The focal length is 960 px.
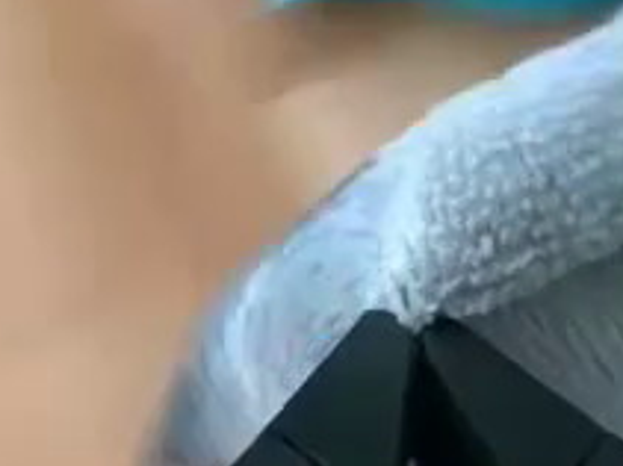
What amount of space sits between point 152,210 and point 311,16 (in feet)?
0.194

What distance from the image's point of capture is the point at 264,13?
21.8 cm

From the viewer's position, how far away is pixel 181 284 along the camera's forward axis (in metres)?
0.191

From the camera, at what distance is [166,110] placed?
0.682ft

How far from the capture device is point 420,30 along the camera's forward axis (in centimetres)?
21.6

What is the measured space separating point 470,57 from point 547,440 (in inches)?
5.97

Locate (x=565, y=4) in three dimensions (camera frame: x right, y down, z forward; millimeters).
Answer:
(58, -52, 214)

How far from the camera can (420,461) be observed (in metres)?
0.090

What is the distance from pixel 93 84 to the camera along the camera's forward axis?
0.691 ft

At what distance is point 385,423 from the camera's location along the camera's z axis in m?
0.076

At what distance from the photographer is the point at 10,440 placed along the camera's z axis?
0.179 m

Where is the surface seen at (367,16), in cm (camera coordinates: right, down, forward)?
(1.3, -5.0, 21.8)

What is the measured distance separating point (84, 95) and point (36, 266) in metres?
0.041

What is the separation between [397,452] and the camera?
0.071 m

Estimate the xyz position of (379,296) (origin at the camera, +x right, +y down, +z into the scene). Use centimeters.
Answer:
(0.8, 0.7, 10.7)
